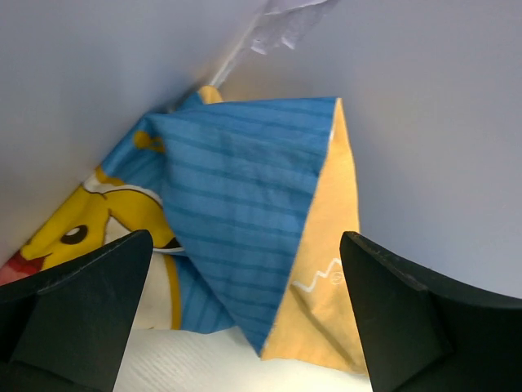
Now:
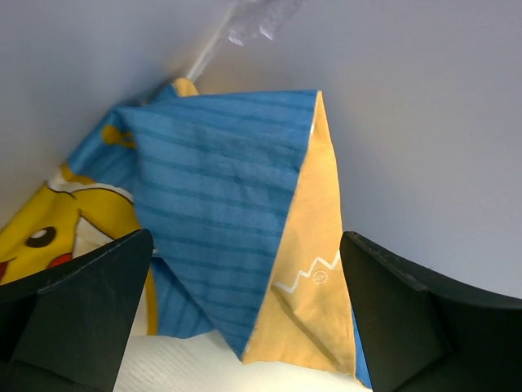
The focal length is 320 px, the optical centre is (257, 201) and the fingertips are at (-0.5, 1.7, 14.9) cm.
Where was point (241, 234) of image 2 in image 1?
[263, 235]
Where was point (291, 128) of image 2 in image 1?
[312, 134]
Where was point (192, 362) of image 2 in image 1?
[212, 356]
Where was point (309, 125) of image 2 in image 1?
[329, 131]
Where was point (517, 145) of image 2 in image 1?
out of view
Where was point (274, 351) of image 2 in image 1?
[291, 349]
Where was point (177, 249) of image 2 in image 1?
[201, 248]
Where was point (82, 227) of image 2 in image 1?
[111, 226]
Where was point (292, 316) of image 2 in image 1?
[309, 315]
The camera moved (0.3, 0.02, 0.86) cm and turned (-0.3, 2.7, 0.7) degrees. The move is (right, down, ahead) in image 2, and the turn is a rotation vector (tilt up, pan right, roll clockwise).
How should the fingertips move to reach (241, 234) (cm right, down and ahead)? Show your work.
Match in image 1: (263, 235)
Lens distortion: small
With the camera's turn undone = (263, 235) rotated by (0.3, -2.7, -0.7) degrees = (248, 233)
Disparity in x = 248 - 241 = 7 px, too small to triangulate
Depth by eye: about 16.1 cm
Right of the camera = (x - centre x) * depth / focal length = (241 - 257) * 16.1 / 320 = -0.8 cm
Down from the camera = (y - centre y) * depth / focal length = (234 - 201) * 16.1 / 320 = 1.7 cm
Offset = (right, down, depth) - fingertips = (-0.8, 1.7, 16.1) - (-0.5, 1.7, 14.9) = (-0.3, 0.0, 1.2) cm
Between the fingers? maybe
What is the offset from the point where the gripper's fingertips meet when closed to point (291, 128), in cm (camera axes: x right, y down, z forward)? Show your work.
Match in image 1: (312, 134)
Lens distortion: small
With the camera's turn undone = (312, 134) rotated by (0.3, -2.7, -0.7) degrees = (296, 132)
Disparity in x = 296 - 291 = 5 px, too small to triangulate
Depth by eye: about 15.4 cm
Right of the camera = (x - centre x) * depth / focal length = (291 - 257) * 15.4 / 320 = 1.6 cm
Down from the camera = (y - centre y) * depth / focal length = (128 - 201) * 15.4 / 320 = -3.5 cm
Offset = (right, down, depth) - fingertips = (1.6, -3.5, 15.4) - (-0.5, 1.7, 14.9) = (2.1, -5.2, 0.5) cm
Between the fingers? no
